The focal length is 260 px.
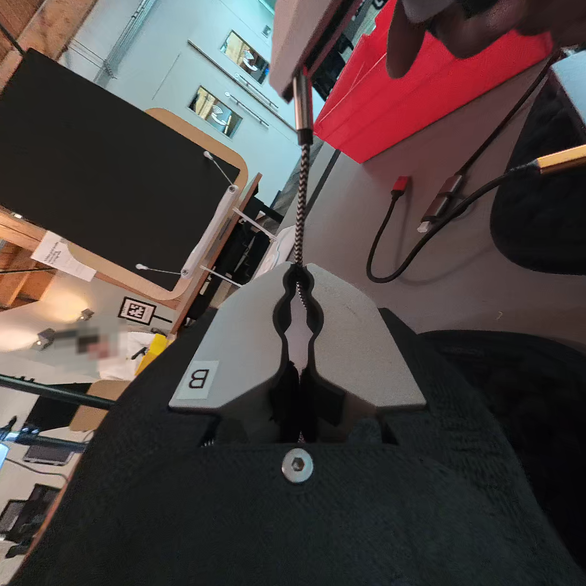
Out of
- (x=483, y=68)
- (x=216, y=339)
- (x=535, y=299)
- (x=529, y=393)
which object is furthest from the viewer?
(x=483, y=68)

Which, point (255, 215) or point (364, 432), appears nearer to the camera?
point (364, 432)

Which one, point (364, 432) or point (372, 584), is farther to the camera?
point (364, 432)

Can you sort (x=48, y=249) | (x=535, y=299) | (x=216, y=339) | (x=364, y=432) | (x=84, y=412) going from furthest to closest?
(x=48, y=249) → (x=84, y=412) → (x=535, y=299) → (x=216, y=339) → (x=364, y=432)

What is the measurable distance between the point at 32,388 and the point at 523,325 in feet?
5.816

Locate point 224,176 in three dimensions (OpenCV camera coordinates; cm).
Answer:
(-14.0, -23.9, 53.1)

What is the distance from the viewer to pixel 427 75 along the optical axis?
0.260 metres

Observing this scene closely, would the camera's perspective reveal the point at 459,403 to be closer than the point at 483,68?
Yes

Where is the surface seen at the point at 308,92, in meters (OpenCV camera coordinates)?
(0.006, -0.071, 0.090)

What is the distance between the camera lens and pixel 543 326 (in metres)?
0.137

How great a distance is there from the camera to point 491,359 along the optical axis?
0.134m

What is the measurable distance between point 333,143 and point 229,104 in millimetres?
5073

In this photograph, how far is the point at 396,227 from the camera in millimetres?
285

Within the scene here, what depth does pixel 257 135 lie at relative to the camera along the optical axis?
4613 millimetres

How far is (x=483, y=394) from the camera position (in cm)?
13.1

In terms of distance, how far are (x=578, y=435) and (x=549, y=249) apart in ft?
0.302

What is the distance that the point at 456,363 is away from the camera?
0.487 feet

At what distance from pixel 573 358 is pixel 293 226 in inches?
21.66

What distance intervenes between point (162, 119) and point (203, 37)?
17.396 feet

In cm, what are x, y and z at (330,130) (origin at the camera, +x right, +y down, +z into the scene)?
(5.8, -25.0, 39.4)

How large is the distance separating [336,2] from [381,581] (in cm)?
12.7

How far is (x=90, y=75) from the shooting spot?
3.640 metres

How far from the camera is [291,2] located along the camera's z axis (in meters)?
0.075
